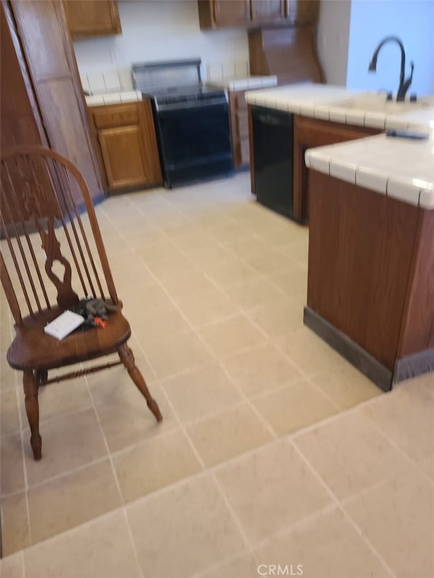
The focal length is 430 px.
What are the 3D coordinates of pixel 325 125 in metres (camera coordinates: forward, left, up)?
(2.61, -0.65, 0.98)

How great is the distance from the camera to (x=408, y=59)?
4.47m

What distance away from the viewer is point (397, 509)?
1.28m

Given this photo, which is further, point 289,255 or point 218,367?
point 289,255

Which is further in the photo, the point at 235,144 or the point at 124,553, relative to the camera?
the point at 235,144

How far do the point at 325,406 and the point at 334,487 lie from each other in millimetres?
376

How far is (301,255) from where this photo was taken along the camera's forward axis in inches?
112

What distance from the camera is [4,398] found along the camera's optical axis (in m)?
1.88

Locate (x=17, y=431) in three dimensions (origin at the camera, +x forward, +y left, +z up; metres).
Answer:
(1.71, 0.78, -0.56)

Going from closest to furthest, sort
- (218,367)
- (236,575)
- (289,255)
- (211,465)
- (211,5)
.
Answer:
(236,575) < (211,465) < (218,367) < (289,255) < (211,5)

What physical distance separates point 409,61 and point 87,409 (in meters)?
4.63

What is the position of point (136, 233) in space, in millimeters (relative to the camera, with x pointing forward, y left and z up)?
(3363, 622, 430)

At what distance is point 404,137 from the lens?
1864mm

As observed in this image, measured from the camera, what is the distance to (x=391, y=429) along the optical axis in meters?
1.54

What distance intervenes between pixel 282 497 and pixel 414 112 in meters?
1.98

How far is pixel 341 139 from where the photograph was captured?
2.51 metres

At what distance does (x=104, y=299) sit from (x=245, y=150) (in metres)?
3.17

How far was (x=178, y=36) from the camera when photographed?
4.27 metres

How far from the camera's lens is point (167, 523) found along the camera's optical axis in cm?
130

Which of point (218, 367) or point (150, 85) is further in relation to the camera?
point (150, 85)

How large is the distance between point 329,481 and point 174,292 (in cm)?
144

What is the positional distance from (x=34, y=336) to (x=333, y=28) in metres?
4.28

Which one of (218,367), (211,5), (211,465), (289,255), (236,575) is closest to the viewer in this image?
(236,575)
